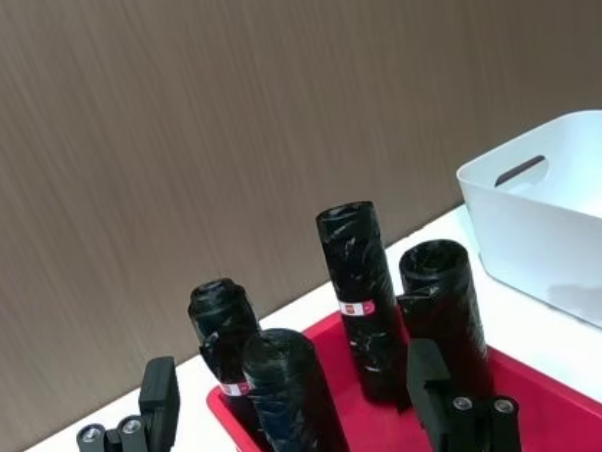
Could you check if point (x=402, y=441) is closer to the camera than 60 centimetres? Write 1 for yes and 0 for no.
Answer:
1
What is the distance between the camera and point (x=465, y=347)? Round it. Don't use digits.
Answer:
thirty-five centimetres
In three-dimensional space, how far apart are point (x=239, y=317) and point (x=126, y=100)? Round it. Don't use digits.
Answer:
twenty-five centimetres
Ranking point (x=239, y=317) and point (x=278, y=395) by distance from the camera, which comes out farther?
Answer:
point (x=239, y=317)
Would you say point (x=246, y=26) lies more than 78 centimetres from where the camera is? Write 1 for yes and 0 for no.
Answer:
0
Range to point (x=126, y=100)? Round it. Don't use digits.
Answer:
fifty centimetres
What's the depth of point (x=290, y=170) in this frame? Round it. Don't use digits.
Answer:
sixty-one centimetres
Tell me how far it is between point (x=290, y=170) and point (x=246, y=26). Round it. Don't use digits.
Answer:
sixteen centimetres
